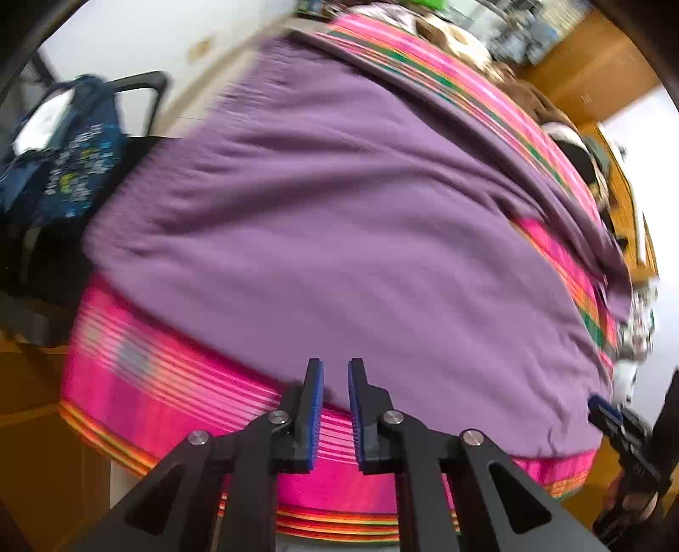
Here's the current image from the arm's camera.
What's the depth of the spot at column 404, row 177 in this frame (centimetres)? 18.1 centimetres or so.
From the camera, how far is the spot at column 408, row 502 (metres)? 0.045 metres, roughly.
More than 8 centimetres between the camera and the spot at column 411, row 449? no
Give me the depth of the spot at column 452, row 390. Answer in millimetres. 171 millimetres.
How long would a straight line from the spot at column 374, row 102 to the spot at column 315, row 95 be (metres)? 0.055 metres
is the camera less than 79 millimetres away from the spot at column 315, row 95 no
